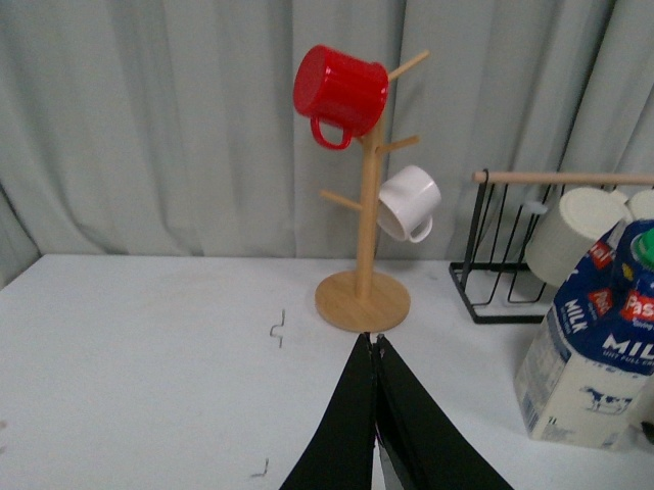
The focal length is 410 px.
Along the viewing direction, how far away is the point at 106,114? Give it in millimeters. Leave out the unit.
499
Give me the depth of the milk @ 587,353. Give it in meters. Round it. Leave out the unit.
0.30
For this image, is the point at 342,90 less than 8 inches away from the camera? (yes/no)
no
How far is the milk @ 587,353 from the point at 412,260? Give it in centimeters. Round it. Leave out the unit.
36
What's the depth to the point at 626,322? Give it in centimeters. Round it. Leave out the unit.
28
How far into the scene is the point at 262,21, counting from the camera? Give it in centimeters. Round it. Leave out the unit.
45
